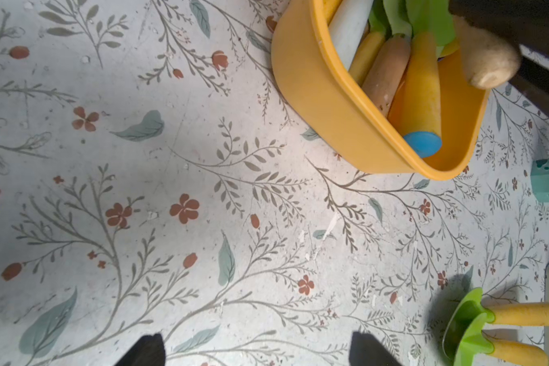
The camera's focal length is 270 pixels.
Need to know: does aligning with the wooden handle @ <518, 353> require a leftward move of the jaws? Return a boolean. False
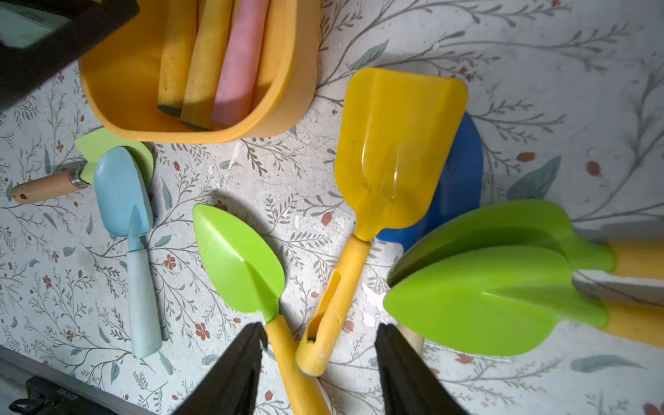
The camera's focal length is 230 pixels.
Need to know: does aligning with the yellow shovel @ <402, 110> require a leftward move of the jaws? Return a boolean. False
